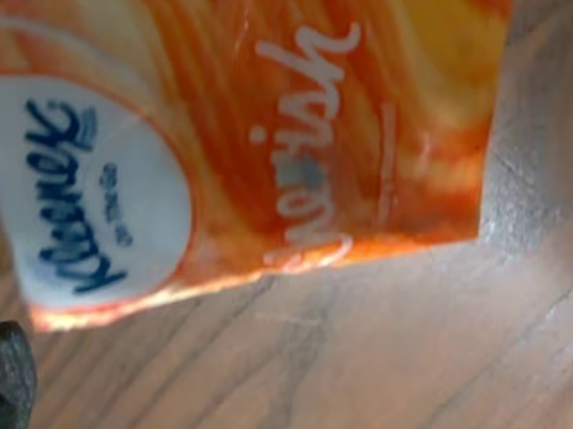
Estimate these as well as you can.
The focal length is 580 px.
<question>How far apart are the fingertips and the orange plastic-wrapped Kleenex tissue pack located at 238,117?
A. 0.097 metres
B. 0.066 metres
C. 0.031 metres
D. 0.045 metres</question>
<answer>D</answer>
